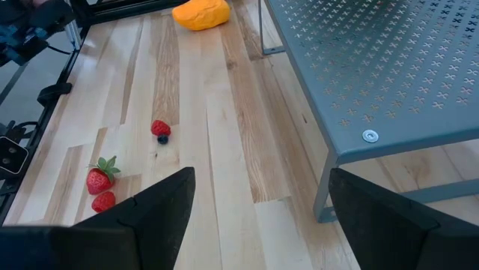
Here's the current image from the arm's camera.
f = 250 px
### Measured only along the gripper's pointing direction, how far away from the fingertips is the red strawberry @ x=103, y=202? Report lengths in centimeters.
In the gripper's forward direction, the gap from the tips to the red strawberry @ x=103, y=202 measures 14.4 cm.

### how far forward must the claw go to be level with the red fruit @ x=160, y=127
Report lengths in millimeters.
The along-axis distance from the fingertips to the red fruit @ x=160, y=127 works out to 232 mm.

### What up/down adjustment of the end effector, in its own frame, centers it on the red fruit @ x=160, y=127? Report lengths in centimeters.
The gripper's vertical error to the red fruit @ x=160, y=127, expressed in its own frame, is 5.6 cm down.

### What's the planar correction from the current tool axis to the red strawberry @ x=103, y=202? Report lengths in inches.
To line the gripper up with the red strawberry @ x=103, y=202 in its own frame, it should move 6.8 in left and 4.6 in down.

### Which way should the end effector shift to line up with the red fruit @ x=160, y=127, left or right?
To grasp the red fruit @ x=160, y=127, the jaws have to slide left.

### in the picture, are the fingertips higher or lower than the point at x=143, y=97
The fingertips are lower in the picture.

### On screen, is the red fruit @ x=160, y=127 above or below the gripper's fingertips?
In the image, the red fruit @ x=160, y=127 is above the gripper's fingertips.

